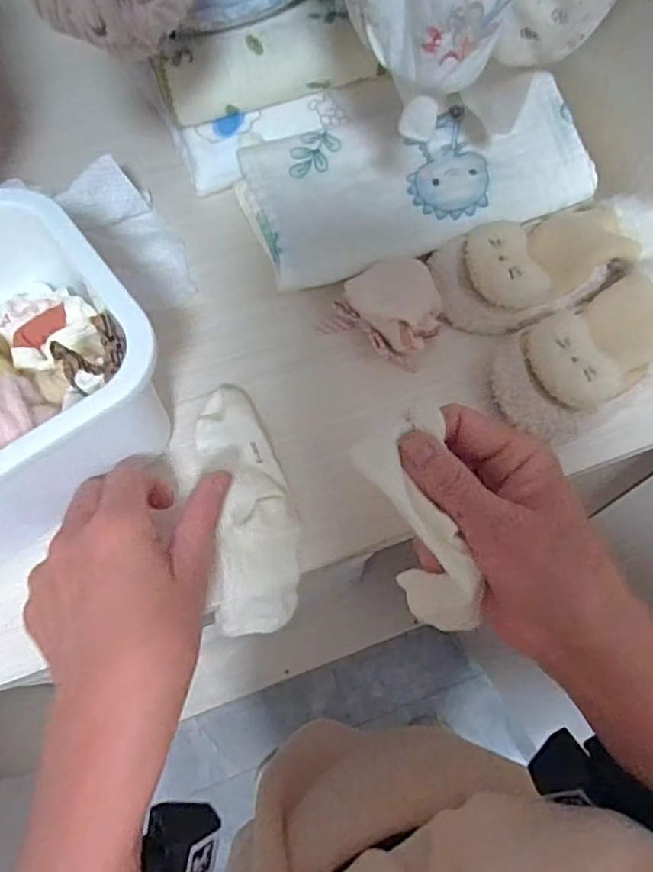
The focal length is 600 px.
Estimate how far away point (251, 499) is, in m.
0.344
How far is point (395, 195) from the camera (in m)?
0.408
